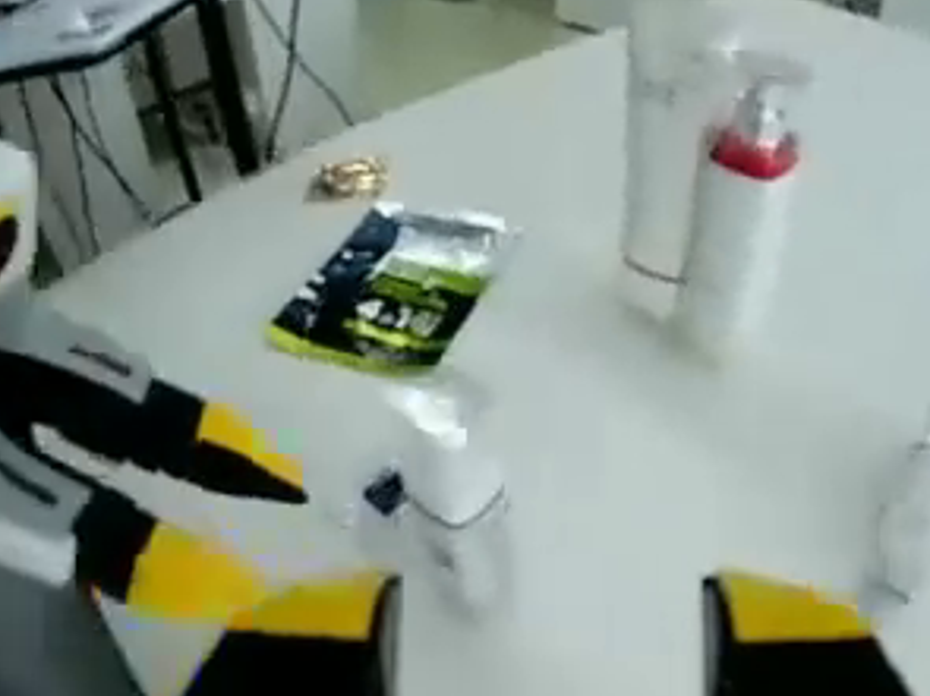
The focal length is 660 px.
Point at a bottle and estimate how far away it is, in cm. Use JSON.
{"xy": [745, 184], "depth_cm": 29.0}
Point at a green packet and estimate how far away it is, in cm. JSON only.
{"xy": [389, 300], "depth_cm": 40.1}
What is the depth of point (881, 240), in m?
0.446
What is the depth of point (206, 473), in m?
0.205
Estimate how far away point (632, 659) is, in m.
0.231
